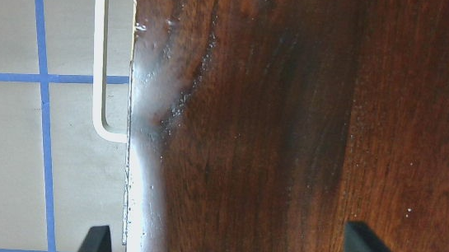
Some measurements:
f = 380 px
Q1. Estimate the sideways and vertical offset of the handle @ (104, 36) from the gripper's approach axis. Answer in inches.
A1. left 3.3 inches / up 3.4 inches

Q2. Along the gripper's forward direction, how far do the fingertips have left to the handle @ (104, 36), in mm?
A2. 148 millimetres

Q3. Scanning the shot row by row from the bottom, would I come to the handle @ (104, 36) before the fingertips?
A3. no

